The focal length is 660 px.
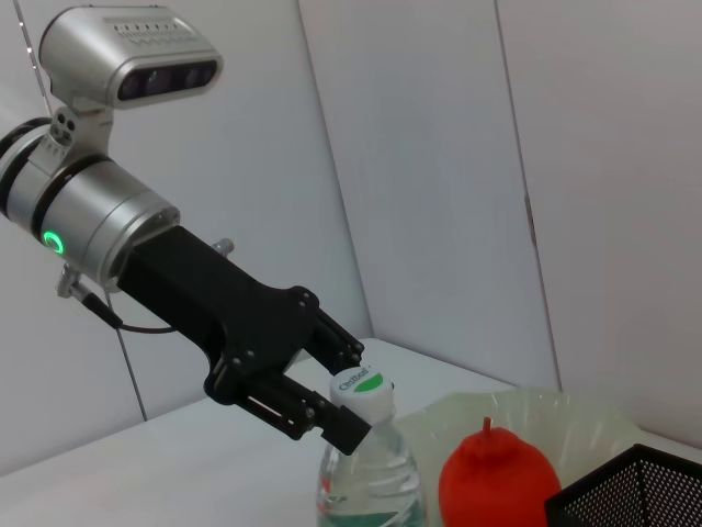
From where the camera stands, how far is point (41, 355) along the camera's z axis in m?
0.804

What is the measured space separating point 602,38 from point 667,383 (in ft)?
0.900

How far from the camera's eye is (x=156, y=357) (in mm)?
868

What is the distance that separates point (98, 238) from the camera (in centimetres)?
33.3

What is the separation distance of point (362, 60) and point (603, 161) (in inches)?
14.36

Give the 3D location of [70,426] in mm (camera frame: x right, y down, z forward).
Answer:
(-355, 199, 828)

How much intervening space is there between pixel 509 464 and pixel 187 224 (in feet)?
1.808

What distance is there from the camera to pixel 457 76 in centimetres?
64.9

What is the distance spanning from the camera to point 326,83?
0.893 metres

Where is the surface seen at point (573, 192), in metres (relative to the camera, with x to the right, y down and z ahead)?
(0.181, -0.061, 0.564)

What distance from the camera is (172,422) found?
827 mm

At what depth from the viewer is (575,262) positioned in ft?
1.925

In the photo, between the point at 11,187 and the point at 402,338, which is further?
the point at 402,338

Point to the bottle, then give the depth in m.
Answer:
(369,483), 0.364 m

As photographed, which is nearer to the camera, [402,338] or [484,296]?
[484,296]

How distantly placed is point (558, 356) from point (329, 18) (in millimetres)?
495

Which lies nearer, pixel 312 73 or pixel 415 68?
pixel 415 68

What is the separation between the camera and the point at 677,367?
1.724 feet
